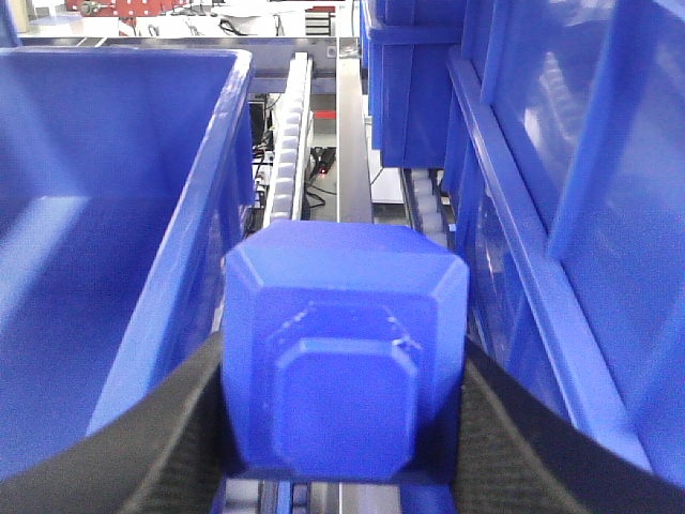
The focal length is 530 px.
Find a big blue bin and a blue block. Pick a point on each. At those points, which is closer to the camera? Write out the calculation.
Big blue bin: at (410, 36), depth ≈ 54.9 cm
Blue block: at (344, 318), depth ≈ 8.9 cm
Comparison: 8.9 < 54.9
Closer: blue block
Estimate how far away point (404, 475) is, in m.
0.099
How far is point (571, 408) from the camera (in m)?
0.223
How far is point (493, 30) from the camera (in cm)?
40.5
